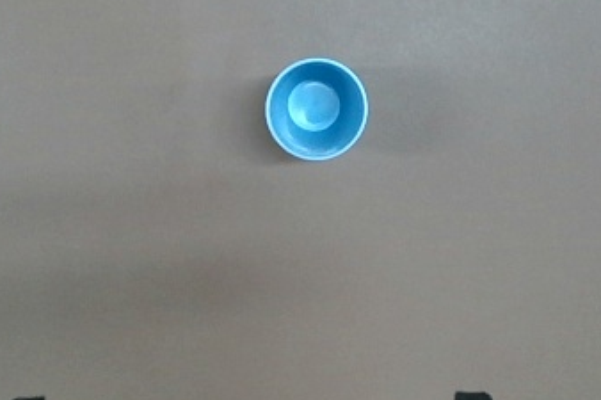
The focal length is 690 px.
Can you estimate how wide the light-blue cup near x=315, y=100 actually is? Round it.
9 cm

